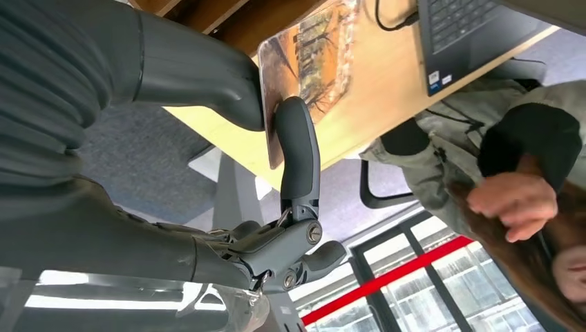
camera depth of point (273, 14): 0.233 metres.
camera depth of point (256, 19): 0.243 metres.
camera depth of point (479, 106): 0.674 metres.
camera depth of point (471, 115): 0.682 metres.
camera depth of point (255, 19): 0.244 metres.
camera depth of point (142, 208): 1.911 metres.
